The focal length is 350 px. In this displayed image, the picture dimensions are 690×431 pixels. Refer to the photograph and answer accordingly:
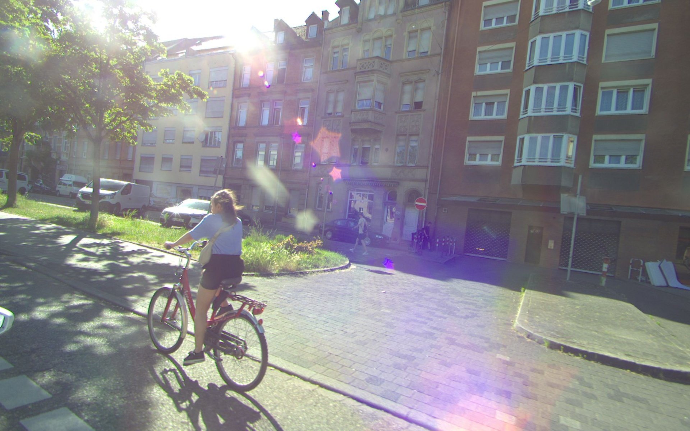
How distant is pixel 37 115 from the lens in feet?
47.6

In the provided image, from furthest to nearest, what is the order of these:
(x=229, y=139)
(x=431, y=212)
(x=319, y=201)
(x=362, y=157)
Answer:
(x=229, y=139) > (x=319, y=201) > (x=362, y=157) > (x=431, y=212)

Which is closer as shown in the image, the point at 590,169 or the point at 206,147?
the point at 590,169

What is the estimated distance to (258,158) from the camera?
3146 centimetres

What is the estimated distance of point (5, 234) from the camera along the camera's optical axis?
9525 mm

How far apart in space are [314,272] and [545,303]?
5558mm

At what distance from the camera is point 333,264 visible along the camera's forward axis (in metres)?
10.9

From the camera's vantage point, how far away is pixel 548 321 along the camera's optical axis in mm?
6442

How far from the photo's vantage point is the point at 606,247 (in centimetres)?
2045

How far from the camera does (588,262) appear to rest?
2272cm

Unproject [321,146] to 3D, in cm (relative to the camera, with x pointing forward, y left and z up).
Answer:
(2813, 197, 600)

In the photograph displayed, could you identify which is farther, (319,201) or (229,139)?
(229,139)

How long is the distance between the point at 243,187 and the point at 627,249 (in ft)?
90.3

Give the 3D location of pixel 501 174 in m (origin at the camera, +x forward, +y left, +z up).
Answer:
(20.87, -9.14, 2.87)

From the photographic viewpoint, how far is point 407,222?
24.2 m

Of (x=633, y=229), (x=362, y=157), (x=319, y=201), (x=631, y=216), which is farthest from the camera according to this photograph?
(x=319, y=201)

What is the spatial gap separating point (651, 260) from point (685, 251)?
3.74 metres

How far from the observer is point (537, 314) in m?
6.91

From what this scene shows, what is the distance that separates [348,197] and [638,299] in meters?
18.2

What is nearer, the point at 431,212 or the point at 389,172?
the point at 431,212

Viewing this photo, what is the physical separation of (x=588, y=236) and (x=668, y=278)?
6.37 metres

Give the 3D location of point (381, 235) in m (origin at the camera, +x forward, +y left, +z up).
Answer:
(21.21, -2.07, -0.57)

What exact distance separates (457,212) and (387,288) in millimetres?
15054
